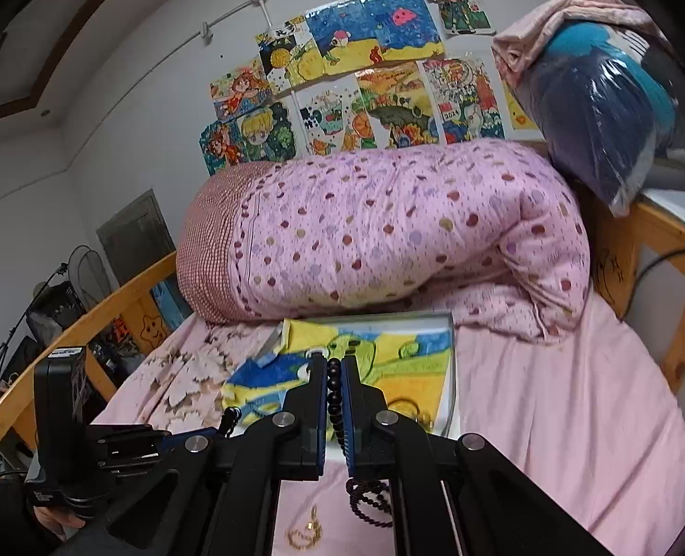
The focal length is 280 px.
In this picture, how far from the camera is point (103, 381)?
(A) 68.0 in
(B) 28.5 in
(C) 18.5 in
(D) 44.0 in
(C)
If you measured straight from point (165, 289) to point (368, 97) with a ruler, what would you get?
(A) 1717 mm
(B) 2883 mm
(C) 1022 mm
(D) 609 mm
(A)
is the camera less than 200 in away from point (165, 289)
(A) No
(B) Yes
(B)
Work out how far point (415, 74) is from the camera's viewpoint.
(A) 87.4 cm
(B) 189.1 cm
(A)
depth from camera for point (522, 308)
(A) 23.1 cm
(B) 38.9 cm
(B)
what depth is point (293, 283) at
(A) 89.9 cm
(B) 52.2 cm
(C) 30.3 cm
(B)
